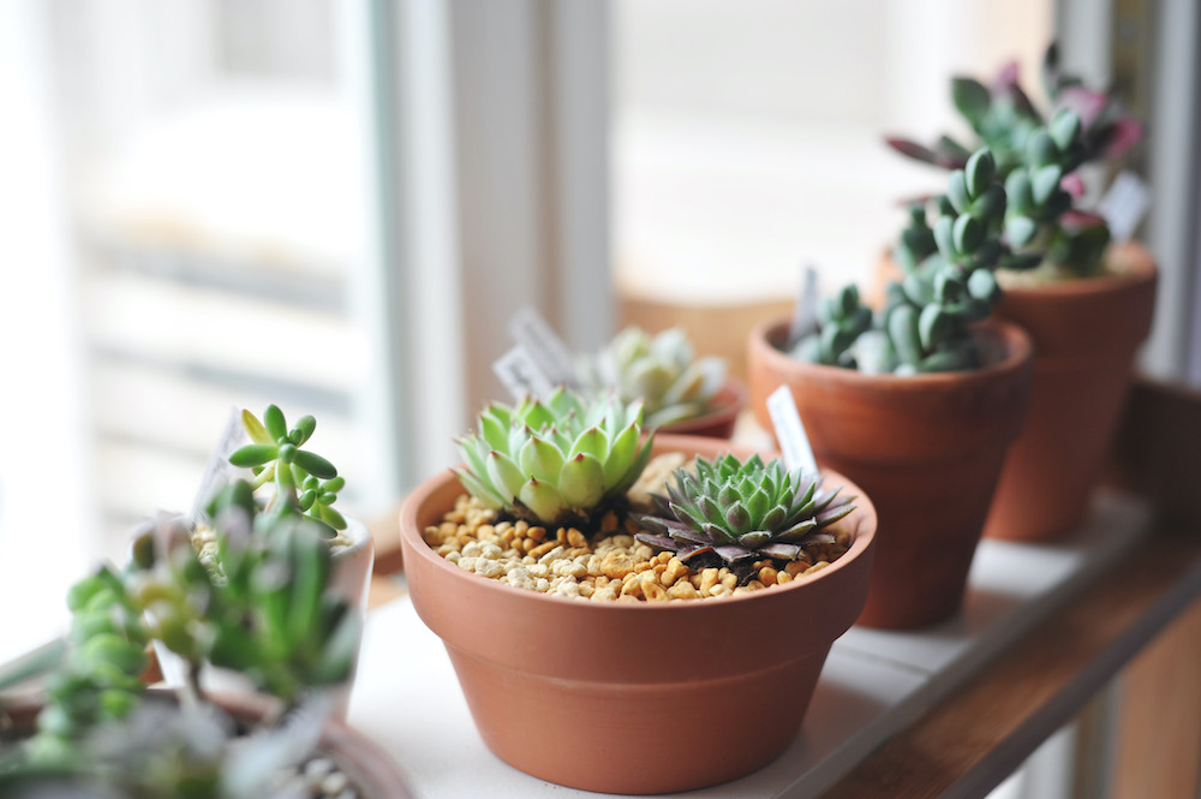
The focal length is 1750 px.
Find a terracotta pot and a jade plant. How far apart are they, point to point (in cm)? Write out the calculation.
Terracotta pot: pixel (909, 457), depth ≈ 62.3 cm
Jade plant: pixel (1041, 160), depth ≈ 66.2 cm
Difference in the image plane ≈ 12.5 cm
Depth difference = 66.2 − 62.3 = 3.9 cm
Total distance = √(difference in the image plane² + depth difference²) = √(12.5² + 3.9²) = 13.1 cm
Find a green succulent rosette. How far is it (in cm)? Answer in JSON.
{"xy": [555, 455], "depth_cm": 56.6}
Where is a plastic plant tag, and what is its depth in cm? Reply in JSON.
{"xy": [219, 464], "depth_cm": 56.4}
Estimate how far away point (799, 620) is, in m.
0.524
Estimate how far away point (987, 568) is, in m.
0.717
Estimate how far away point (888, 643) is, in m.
0.649
